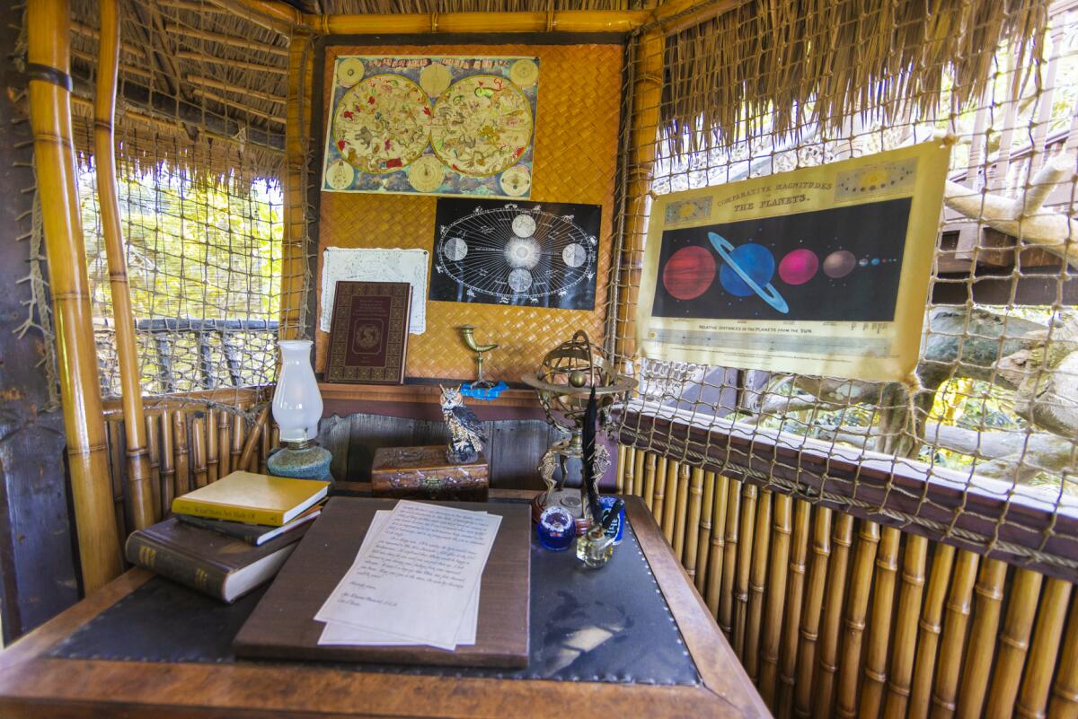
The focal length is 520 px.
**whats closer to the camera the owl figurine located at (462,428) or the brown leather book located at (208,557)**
the brown leather book

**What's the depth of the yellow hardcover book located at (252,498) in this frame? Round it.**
94 cm

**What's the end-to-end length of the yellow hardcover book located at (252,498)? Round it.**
27 cm

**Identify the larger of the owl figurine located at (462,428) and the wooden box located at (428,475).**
the wooden box

